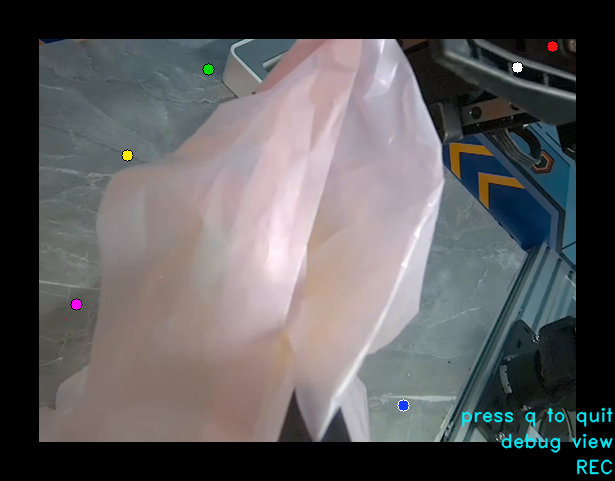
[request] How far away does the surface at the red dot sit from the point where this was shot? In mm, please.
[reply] 134 mm
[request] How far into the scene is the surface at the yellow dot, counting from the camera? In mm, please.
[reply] 522 mm
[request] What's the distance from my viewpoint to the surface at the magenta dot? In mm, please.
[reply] 435 mm
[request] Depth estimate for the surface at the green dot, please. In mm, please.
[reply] 641 mm
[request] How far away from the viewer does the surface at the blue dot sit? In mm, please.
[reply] 540 mm
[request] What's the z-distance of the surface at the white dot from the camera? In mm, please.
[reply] 124 mm
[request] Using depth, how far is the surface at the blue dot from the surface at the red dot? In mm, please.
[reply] 480 mm
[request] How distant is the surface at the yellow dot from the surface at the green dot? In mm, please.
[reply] 212 mm
